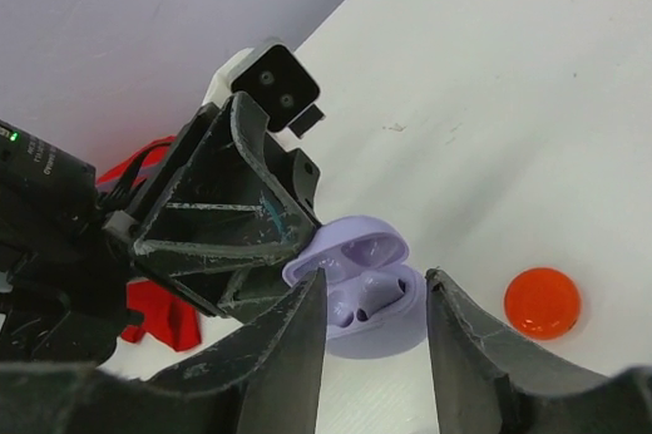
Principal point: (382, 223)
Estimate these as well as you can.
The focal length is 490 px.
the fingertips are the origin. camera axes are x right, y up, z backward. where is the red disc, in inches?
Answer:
[4.2, -1.3, -6.8]
